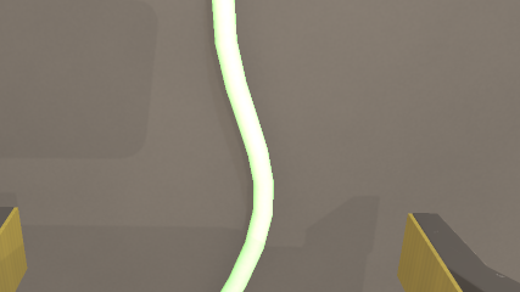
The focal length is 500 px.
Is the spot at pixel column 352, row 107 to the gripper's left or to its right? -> right
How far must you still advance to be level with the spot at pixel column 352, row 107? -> 15 mm
